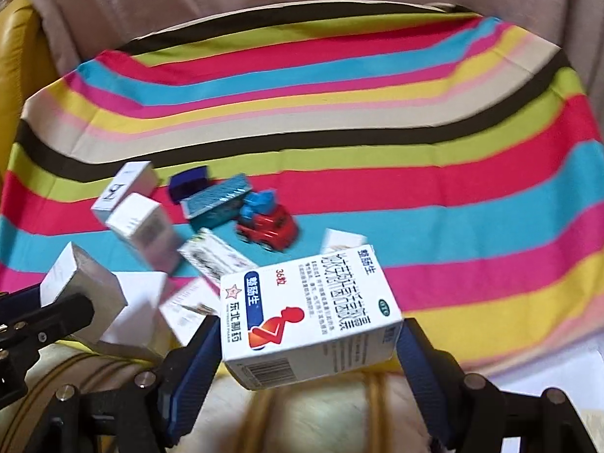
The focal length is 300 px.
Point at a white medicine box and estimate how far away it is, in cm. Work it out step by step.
Pixel: (307, 322)
Edge pixels: (221, 337), (396, 299)
Apparent span = √((396 − 221)² + (337 − 299)²) = 179 px
Actual span ≈ 6.5 cm
Depth = focal length × actual span ÷ apparent span = 300 × 6.5 ÷ 179 = 10.9 cm
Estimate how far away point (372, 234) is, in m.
0.265
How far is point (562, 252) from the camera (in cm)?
19.9
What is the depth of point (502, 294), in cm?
21.1
